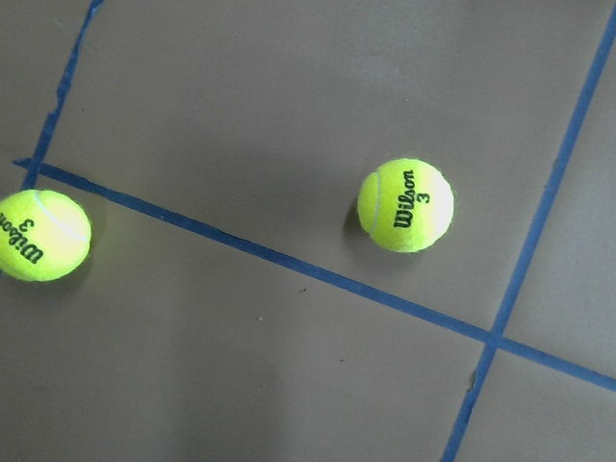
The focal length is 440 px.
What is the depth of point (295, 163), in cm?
36.4
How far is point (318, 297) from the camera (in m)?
0.36
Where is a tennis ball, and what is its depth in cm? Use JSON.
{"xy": [43, 225], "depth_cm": 30.9}
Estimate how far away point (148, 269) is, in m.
0.37
